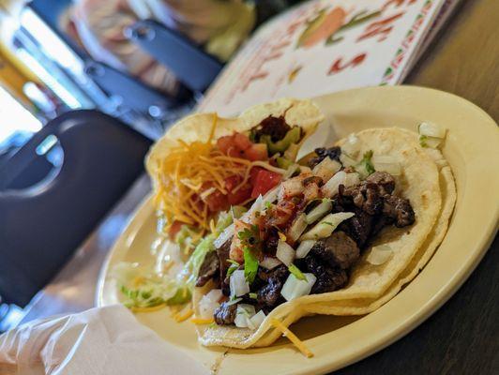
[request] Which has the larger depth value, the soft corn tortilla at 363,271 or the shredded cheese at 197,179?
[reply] The shredded cheese
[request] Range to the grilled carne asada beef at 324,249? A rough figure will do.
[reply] ~36 cm
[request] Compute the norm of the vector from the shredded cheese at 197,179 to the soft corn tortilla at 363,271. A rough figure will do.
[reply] ~15 cm
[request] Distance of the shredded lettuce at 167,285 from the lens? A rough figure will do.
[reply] ~46 cm
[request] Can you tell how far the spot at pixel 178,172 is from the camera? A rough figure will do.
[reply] ~48 cm
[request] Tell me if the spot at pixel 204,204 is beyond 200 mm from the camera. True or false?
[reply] True
